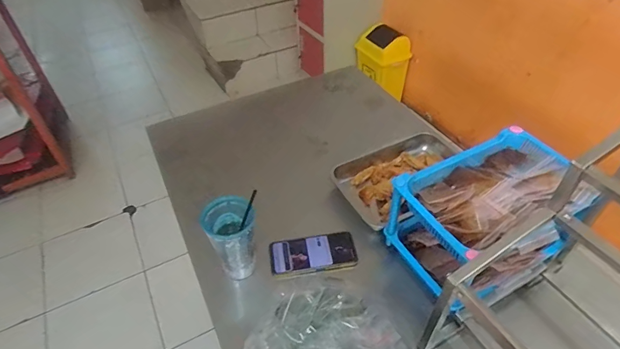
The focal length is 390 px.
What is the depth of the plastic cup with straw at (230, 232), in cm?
72.6
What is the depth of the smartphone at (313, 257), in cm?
78.8
